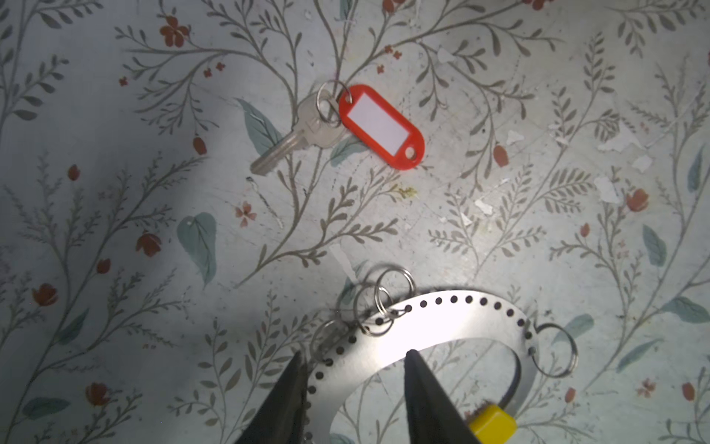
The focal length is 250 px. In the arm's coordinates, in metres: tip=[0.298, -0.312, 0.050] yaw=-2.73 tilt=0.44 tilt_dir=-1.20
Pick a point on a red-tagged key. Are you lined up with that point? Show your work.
Red-tagged key: at (300, 138)
Where the gripper would land: (351, 323)
Offset right in the image ≈ -0.026 m
Offset up in the image ≈ 0.089 m
Image right, in the arm's axes = (cos(yaw), sin(yaw)) = (cos(-2.73), sin(-2.73)) = (-0.916, -0.400)
Image up, in the arm's axes = (-sin(yaw), cos(yaw)) = (0.400, -0.916)
Move = offset right * image right + offset up * image up = -0.026 * (-0.916, -0.400) + 0.089 * (0.400, -0.916) = (0.059, -0.071) m
Target = tip + move = (0.298, -0.312) + (0.059, -0.071) = (0.357, -0.383) m
Distance to move = sqrt(0.059^2 + (-0.071)^2) = 0.092 m
Lined up (within 0.02 m)? 0.092 >= 0.02, so no
